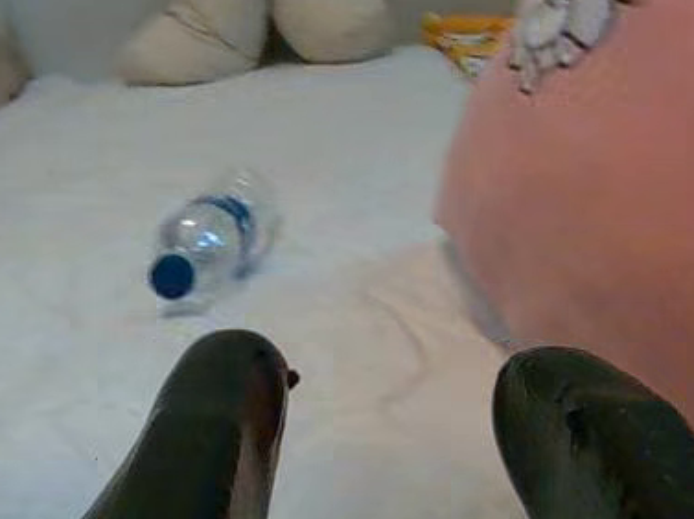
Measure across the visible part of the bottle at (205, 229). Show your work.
Physical size ≈ 6.8 cm
Endpoints: (186, 204), (240, 276)
Size in pixels = √((240 - 186)² + (276 - 204)²) = 90 px
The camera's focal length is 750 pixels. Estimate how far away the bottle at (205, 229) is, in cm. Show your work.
Distance from the camera = focal length · physical size / size in pixels = 750 · 6.8 / 90 = 56.7 cm
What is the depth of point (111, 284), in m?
0.573
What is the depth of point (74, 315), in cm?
53.6
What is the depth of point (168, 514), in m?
0.062
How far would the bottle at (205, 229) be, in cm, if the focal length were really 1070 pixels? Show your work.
Distance from the camera = focal length · physical size / size in pixels = 1070 · 6.8 / 90 = 80.8 cm
